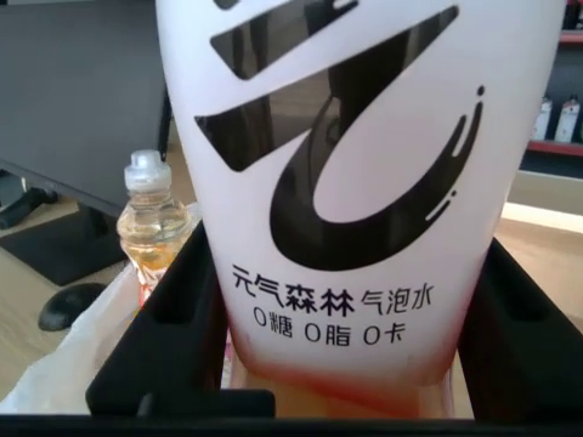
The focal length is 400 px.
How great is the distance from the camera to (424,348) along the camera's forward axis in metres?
0.082

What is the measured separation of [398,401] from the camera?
0.286ft

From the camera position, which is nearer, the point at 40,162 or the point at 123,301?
the point at 123,301

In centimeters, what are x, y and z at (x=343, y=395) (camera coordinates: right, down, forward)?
(1.1, 3.8, 8.5)

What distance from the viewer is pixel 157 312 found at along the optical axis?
83mm

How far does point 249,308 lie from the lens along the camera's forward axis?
0.266ft

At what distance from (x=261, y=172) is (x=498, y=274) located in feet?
0.206

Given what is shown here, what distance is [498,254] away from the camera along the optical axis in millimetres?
94

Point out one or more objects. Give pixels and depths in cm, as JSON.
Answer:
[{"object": "bottle", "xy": [333, 182], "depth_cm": 6.1}]

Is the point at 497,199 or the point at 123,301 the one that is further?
the point at 123,301

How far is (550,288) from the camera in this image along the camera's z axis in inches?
19.15

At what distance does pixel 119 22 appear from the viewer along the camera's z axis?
490mm

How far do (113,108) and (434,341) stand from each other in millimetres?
526

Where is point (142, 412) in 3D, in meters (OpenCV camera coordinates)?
(-0.023, 0.030, 0.063)

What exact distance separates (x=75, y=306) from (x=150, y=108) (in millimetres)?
253

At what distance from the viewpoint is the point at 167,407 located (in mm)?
64

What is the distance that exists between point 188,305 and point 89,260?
1.966 ft

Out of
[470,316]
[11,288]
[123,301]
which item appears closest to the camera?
[470,316]
